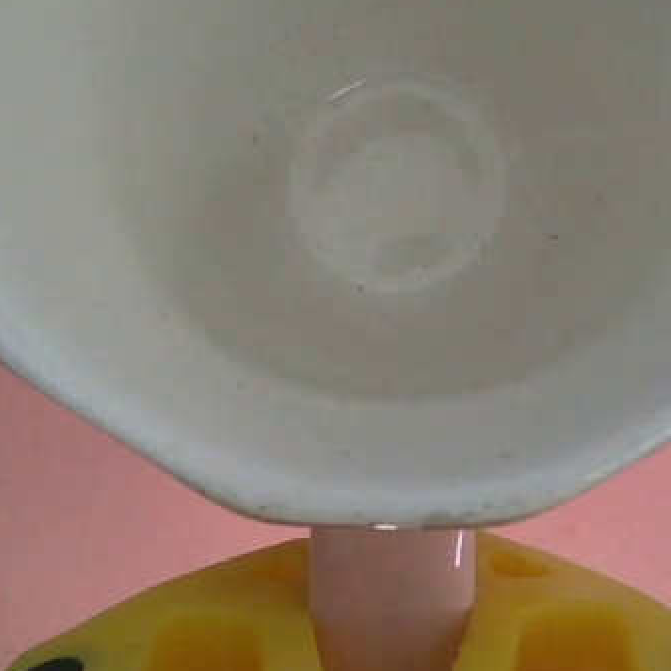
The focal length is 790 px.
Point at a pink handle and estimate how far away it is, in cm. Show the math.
Pixel: (392, 623)
Endpoints: (318, 644), (459, 644)
Apparent span = 459 - 318 = 141 px
Actual span ≈ 1.2 cm
Depth = focal length * actual span / apparent span = 790 * 1.2 / 141 = 6.7 cm
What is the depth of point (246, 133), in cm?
11.1
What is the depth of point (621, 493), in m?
0.274
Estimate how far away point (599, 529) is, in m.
0.267
